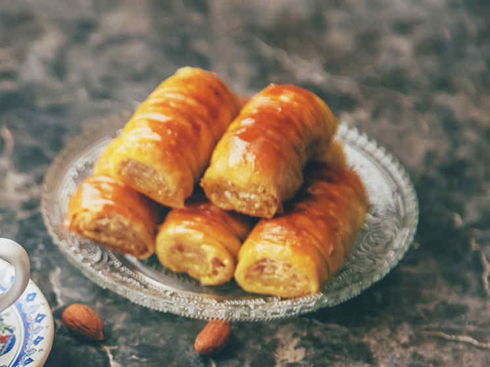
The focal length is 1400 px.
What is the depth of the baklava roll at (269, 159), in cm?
62.1
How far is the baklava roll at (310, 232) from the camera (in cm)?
61.2
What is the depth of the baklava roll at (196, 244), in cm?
62.2
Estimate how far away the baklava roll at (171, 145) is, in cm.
62.7
